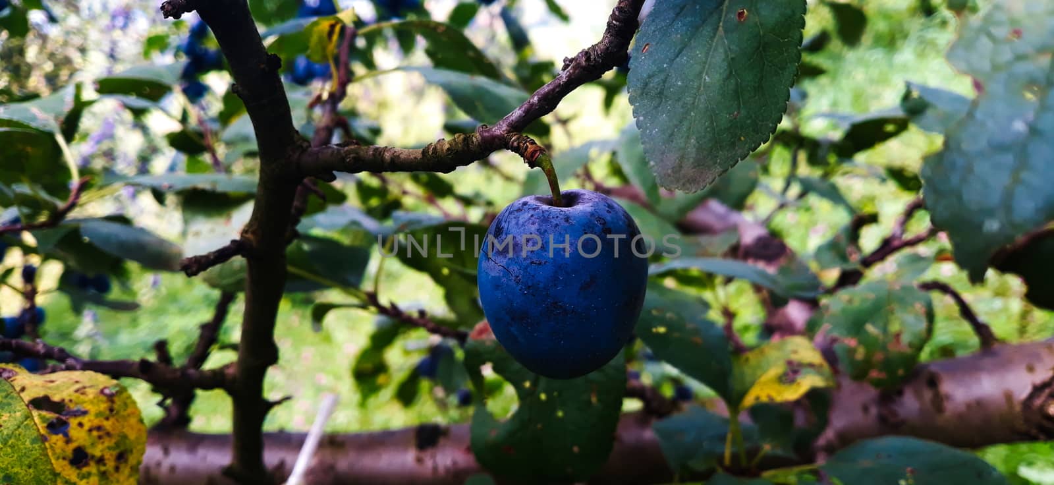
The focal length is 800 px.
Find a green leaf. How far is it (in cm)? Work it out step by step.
Pixel: (751, 274)
Edges: (653, 266), (819, 287)
Size in the image = √((819 - 653)² + (287 - 266)²) = 167 px
Real size ≈ 5.3 cm
Distance from the camera = focal length · real size / size in the image = 800 · 5.3 / 167 = 25.4 cm
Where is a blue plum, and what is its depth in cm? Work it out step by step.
Pixel: (563, 281)
Edges: (554, 377), (569, 190)
Size in the image = √((569 - 554)² + (377 - 190)²) = 188 px
Real size ≈ 3.6 cm
Distance from the camera = focal length · real size / size in the image = 800 · 3.6 / 188 = 15.3 cm
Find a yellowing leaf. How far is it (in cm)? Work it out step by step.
Pixel: (779, 372)
Edges: (732, 385), (825, 361)
Size in the image = √((825 - 732)² + (385 - 361)²) = 96 px
Real size ≈ 2.9 cm
Distance from the camera = focal length · real size / size in the image = 800 · 2.9 / 96 = 24.2 cm
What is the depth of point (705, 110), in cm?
13.3
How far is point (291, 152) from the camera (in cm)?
15.3
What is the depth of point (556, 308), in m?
0.15
